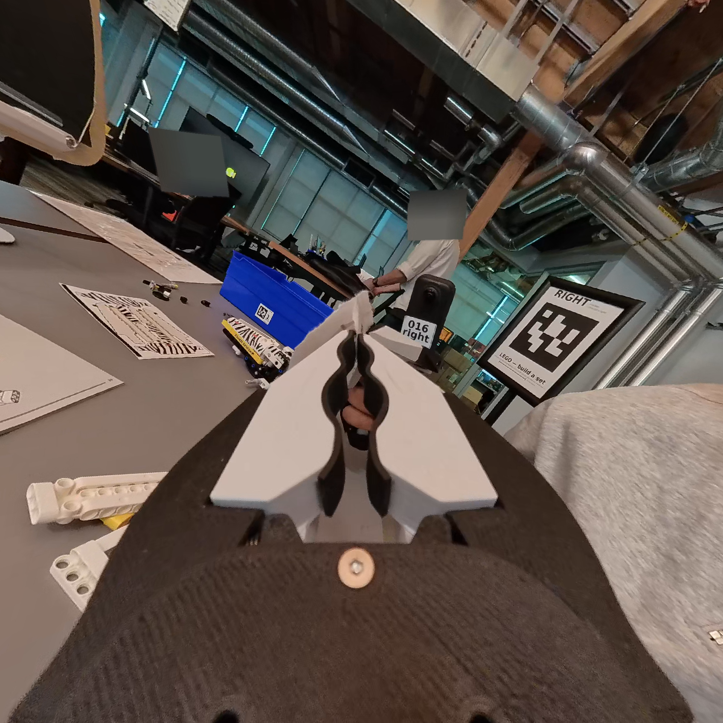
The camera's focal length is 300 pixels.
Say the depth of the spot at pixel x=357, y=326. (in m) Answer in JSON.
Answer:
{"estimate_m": 0.141}
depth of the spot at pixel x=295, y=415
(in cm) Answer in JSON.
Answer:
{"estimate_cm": 8.6}
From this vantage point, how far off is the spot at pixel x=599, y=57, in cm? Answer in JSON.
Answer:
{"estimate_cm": 223.0}
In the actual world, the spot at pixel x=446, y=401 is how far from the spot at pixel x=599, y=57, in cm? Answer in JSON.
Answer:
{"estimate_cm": 355.1}
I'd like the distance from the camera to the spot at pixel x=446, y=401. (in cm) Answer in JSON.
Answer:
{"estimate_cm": 9.1}
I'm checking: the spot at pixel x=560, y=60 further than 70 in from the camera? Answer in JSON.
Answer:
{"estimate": true}
